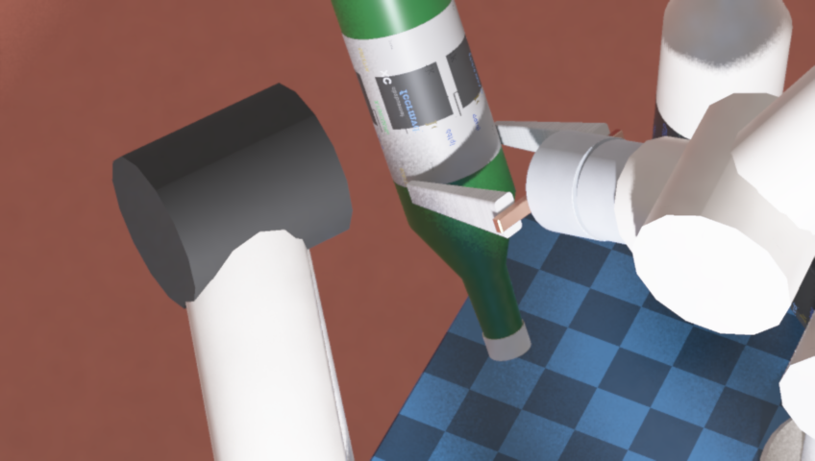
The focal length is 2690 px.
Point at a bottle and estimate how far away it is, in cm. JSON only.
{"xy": [437, 141], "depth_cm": 174.9}
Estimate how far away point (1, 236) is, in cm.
310.9
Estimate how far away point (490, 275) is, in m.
1.816
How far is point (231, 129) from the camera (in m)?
1.288
